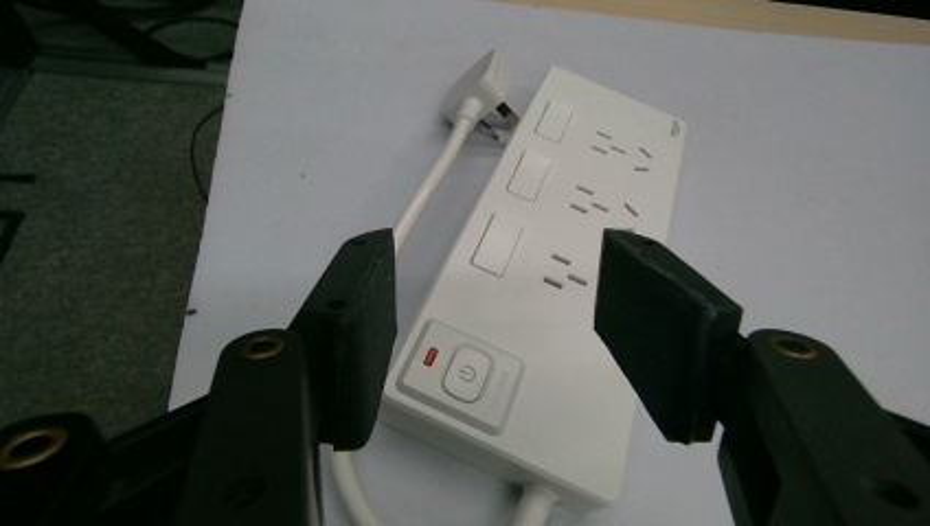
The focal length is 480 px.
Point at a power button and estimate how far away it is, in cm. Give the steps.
Location: (466, 373)
Opposite edges: (458, 397), (477, 348)
Span in pixels = sqrt((477 - 458)^2 + (397 - 348)^2) = 53 px
Physical span ≈ 1.8 cm
Depth = focal length * physical span / span in pixels = 480 * 1.8 / 53 = 16.3 cm
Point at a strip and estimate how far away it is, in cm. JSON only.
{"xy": [582, 207], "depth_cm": 21.5}
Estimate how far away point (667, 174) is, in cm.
23.8
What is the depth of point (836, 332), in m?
0.24
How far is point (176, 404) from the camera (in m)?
0.16
